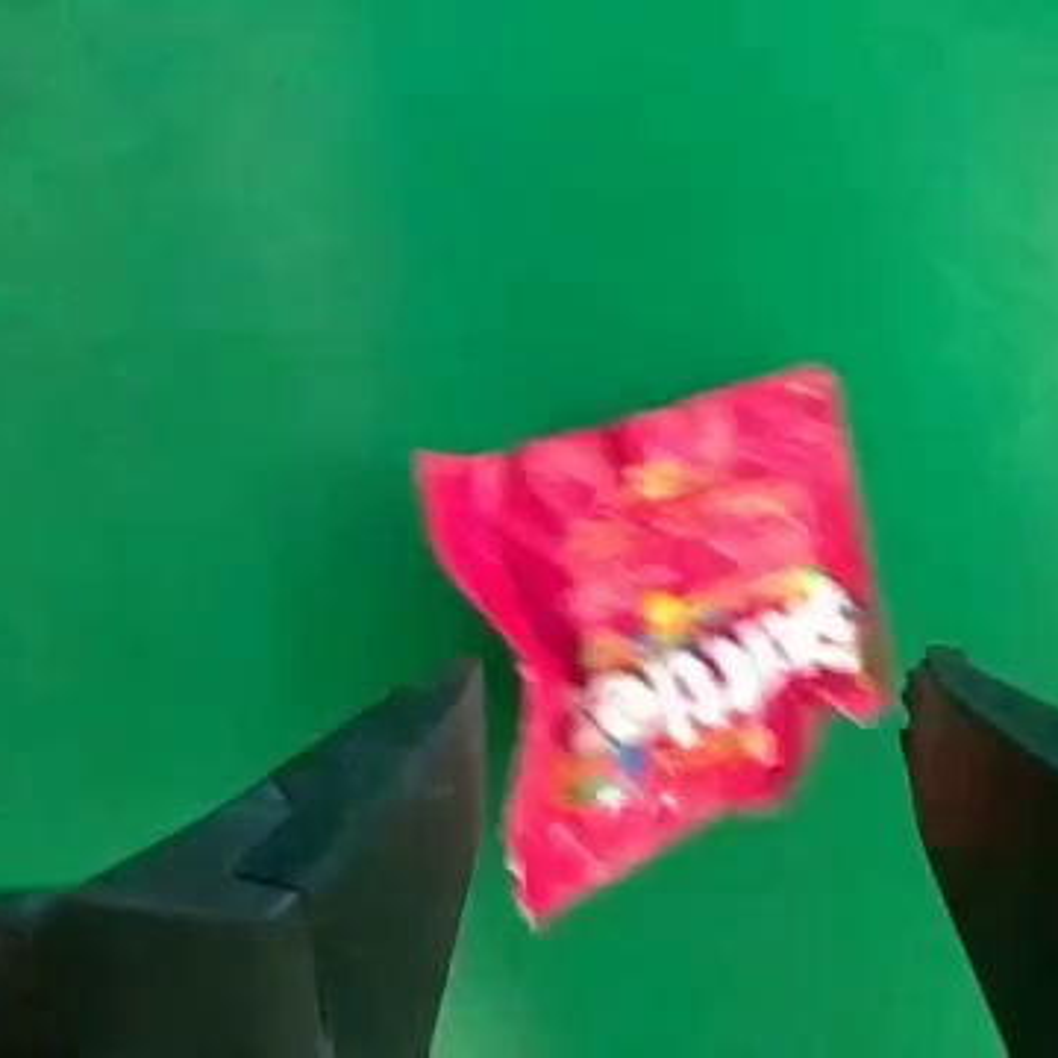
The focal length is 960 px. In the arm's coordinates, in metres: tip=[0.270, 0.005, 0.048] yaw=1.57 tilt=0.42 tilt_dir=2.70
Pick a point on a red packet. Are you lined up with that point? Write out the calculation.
Red packet: at (668, 615)
Where the gripper would land: (637, 655)
Error right in the picture ≈ 0.005 m
Error up in the picture ≈ 0.006 m
Picture right, in the arm's axes = (cos(yaw), sin(yaw)) = (cos(1.57), sin(1.57)) = (0.001, 1.000)
Picture up, in the arm's axes = (-sin(yaw), cos(yaw)) = (-1.000, 0.001)
Move = error right × picture right + error up × picture up = 0.005 × (0.001, 1.000) + 0.006 × (-1.000, 0.001) = (-0.006, 0.005) m
New position = tip + move = (0.270, 0.005) + (-0.006, 0.005) = (0.264, 0.010) m
Length of the move = √((-0.006)² + 0.005²) = 0.008 m
Lined up (within 0.02 m)? 0.008 < 0.02, so yes
